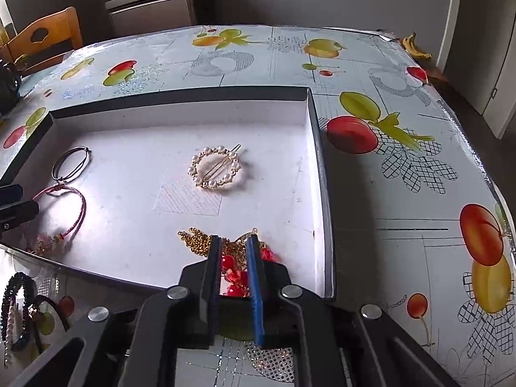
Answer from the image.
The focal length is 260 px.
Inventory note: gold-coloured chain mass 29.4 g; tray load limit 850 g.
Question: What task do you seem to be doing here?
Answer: Sorting jewellery and hair accessories

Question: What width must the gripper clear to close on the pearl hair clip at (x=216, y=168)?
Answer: 0.041 metres.

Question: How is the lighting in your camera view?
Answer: Light falls on the table and tray with some glare, while the room behind is darker.

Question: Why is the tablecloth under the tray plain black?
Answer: It isn't plain black; it's a light tablecloth printed with colourful fruit.

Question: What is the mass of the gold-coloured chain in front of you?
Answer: 29.4 g

